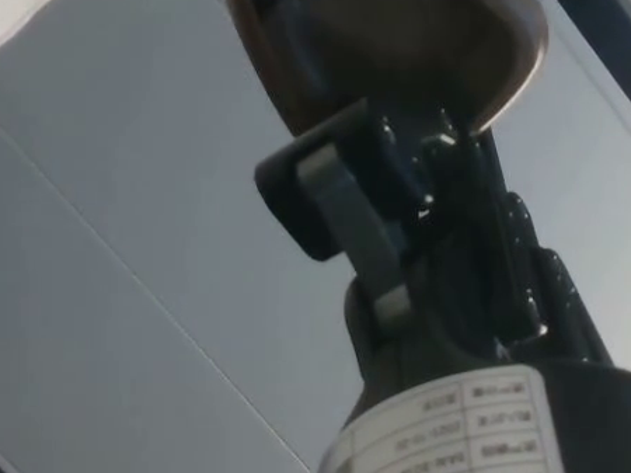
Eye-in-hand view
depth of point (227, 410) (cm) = 150
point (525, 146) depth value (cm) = 136
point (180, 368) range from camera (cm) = 149
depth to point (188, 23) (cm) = 134
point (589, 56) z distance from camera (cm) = 132
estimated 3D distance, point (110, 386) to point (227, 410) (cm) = 21
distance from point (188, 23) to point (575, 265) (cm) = 73
